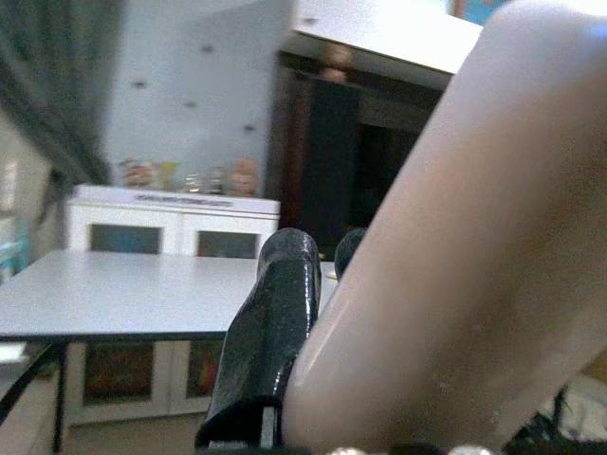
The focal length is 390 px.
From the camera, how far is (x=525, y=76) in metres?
0.047

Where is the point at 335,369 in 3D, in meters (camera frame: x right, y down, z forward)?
(0.005, 0.023, 0.061)

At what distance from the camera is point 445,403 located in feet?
0.198

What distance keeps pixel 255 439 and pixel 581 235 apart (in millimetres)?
60

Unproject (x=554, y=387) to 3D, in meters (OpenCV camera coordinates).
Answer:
(0.041, 0.027, 0.063)

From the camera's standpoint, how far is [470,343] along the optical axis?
0.184 feet

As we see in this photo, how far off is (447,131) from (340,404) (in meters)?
0.044

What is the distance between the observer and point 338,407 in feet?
0.199

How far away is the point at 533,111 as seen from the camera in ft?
0.152

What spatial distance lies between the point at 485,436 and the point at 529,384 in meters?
0.013

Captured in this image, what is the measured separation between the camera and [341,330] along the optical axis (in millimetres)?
62

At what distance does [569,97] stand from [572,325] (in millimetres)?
32

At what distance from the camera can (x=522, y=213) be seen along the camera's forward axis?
0.049m

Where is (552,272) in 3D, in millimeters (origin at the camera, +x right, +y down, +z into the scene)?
(33, 6, 51)

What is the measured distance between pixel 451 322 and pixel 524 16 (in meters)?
0.042

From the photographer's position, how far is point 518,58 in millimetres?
48

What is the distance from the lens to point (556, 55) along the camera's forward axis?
0.046 metres
